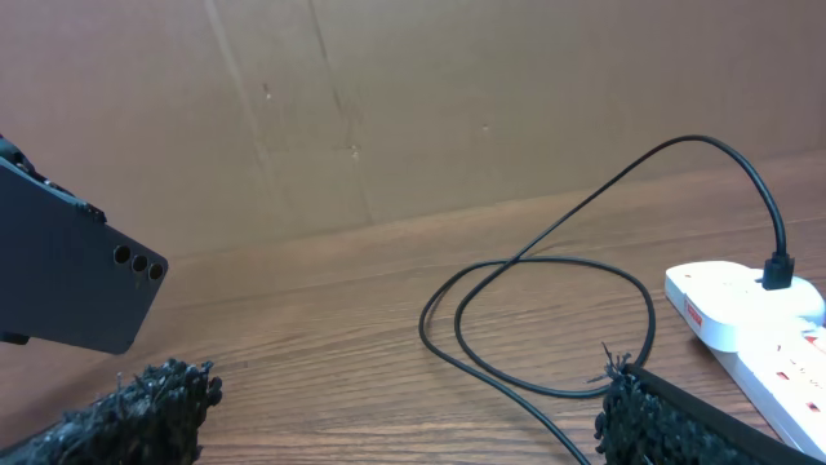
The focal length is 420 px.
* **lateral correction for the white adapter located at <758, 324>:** Right
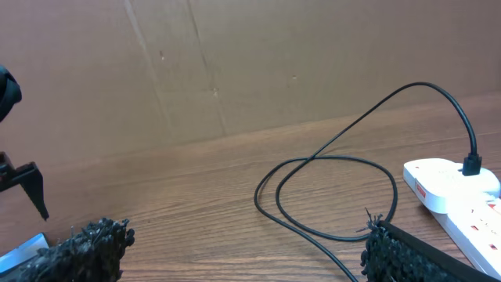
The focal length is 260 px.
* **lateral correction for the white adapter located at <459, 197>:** Right
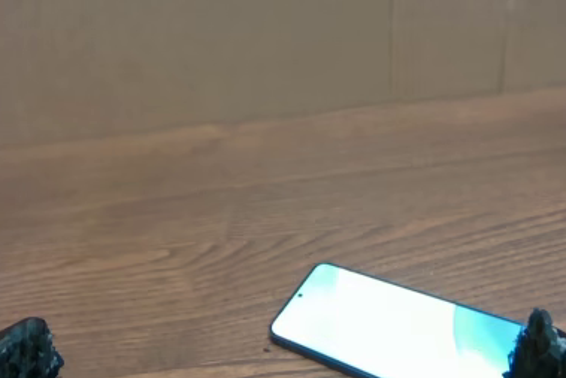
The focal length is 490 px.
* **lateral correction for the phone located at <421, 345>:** Right
